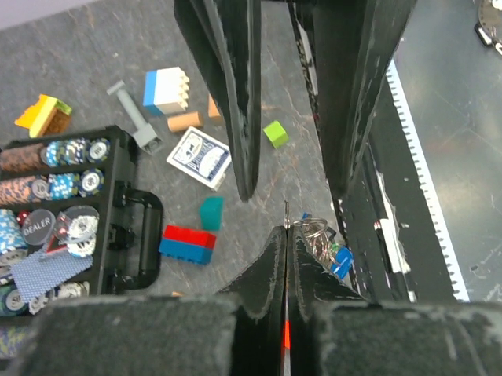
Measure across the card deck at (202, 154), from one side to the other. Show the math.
Physical size ≈ 6.5 cm
Edge pixels: (190, 176), (213, 138)
Size in pixels = √((213 - 190)² + (176 - 138)²) = 44 px
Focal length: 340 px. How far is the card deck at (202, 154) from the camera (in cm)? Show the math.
Depth = focal length × physical size / size in pixels = 340 × 6.5 / 44 = 50.2 cm
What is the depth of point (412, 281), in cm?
41.8
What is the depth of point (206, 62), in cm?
11.7
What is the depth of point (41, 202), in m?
0.480
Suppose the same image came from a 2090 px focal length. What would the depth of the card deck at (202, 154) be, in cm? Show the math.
Depth = focal length × physical size / size in pixels = 2090 × 6.5 / 44 = 308.8 cm
